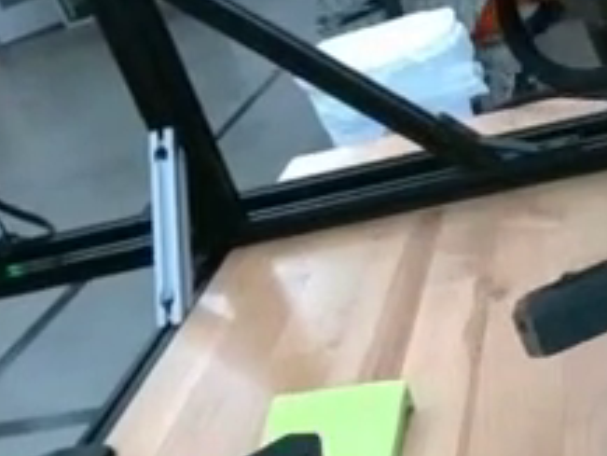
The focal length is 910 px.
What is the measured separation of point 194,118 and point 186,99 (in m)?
0.016

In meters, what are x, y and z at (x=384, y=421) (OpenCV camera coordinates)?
(0.041, 0.097, 0.453)

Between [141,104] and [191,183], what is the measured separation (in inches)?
2.67

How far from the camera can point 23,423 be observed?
98.75 inches

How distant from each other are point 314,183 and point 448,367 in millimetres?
306

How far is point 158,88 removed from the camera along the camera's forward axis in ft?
2.352

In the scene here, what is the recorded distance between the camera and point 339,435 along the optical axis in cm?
45.8

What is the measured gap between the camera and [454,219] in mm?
668

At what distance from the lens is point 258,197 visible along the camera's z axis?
0.784m

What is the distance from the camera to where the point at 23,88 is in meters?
5.128

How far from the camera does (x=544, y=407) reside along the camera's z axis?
1.422 ft

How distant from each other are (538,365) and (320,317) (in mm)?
181

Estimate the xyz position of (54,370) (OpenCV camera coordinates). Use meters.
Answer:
(-0.685, 0.410, 2.730)

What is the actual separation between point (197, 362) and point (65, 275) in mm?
255

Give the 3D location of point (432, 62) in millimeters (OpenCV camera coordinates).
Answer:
(314, -395, 2195)

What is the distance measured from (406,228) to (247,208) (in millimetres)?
151

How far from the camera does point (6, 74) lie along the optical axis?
17.522ft

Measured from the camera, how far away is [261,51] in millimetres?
687
